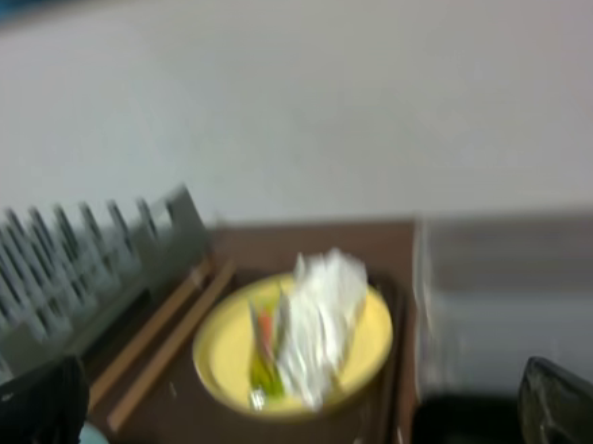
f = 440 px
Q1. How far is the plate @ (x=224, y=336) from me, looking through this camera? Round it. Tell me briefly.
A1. That's 0.44 m.

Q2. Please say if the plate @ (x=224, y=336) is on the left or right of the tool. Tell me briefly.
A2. From what I can see, left.

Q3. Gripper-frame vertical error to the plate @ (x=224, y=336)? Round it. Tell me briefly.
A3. The gripper should go 0.21 m down.

